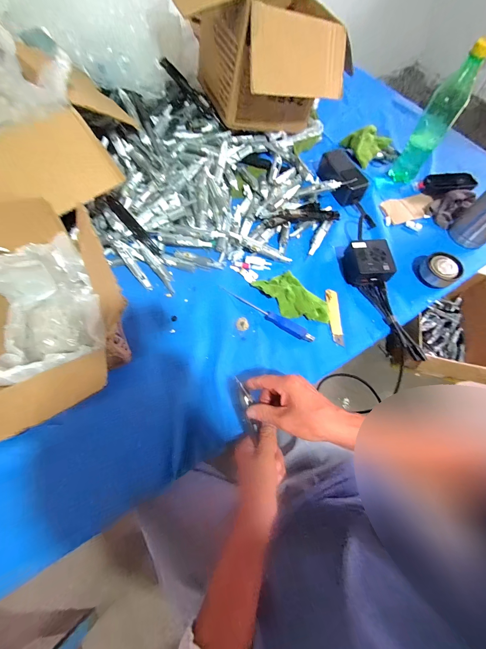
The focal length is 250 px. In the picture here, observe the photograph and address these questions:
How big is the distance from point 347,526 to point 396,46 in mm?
2249

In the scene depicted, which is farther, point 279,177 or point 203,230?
point 279,177

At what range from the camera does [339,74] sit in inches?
19.73

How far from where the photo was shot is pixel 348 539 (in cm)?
39.4

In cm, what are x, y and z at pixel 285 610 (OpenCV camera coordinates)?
(6.1, 40.5, 35.4)

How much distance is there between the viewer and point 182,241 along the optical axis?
49.4cm

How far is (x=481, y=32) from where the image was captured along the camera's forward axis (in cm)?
117.3

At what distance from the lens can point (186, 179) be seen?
1.719ft

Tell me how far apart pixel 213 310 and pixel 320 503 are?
0.38 meters

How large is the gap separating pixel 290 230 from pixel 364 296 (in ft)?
0.69

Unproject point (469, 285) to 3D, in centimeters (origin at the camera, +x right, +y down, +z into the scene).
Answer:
(96.1, -16.5, 105.8)

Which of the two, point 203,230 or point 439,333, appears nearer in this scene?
point 203,230

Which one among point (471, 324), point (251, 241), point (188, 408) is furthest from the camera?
point (471, 324)

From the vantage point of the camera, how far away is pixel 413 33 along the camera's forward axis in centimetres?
135.0

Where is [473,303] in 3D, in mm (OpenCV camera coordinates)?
(953, -87, 1032)

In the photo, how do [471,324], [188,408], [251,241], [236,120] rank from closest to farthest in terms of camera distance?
[188,408] < [251,241] < [236,120] < [471,324]

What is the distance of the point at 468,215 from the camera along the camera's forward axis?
0.52m

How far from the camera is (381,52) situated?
1.44 m

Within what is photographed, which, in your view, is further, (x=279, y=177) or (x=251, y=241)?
(x=279, y=177)

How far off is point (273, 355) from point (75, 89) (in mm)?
596

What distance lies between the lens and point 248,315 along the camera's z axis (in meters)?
0.46

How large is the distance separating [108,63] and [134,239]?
40.3cm

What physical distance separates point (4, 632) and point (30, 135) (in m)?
1.34
